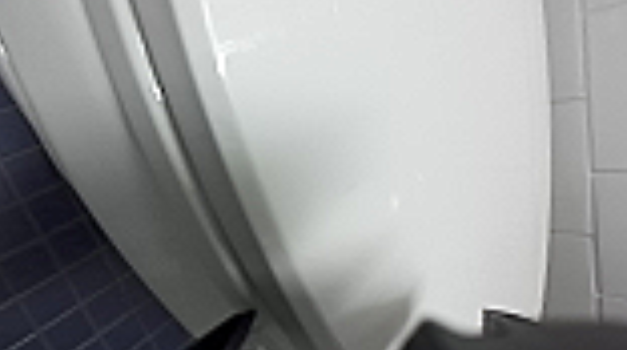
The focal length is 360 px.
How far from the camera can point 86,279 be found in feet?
1.567

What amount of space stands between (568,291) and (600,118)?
215 millimetres

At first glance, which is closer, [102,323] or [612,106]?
[612,106]

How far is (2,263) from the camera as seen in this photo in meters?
0.415

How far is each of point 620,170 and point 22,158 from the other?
0.676 meters

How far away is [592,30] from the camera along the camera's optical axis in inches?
14.09

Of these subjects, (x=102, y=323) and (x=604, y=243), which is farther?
(x=102, y=323)

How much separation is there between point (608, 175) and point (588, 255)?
0.100 meters

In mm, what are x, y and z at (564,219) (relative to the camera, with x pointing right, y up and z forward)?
(290, -51, 421)

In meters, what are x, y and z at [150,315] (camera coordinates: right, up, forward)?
(-0.249, -0.215, 0.538)

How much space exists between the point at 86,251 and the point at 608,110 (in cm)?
63.6

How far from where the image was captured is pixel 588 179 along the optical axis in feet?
1.291

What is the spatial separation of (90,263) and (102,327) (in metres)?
0.093

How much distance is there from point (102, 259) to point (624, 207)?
0.635 m

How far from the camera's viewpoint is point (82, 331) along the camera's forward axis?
1.545 ft

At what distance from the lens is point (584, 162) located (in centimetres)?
39.1

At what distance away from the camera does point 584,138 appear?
385 millimetres

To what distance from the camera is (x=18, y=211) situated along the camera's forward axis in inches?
16.84

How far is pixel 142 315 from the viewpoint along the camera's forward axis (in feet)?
1.736

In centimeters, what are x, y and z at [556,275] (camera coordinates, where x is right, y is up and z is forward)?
(29.9, -12.4, 44.7)
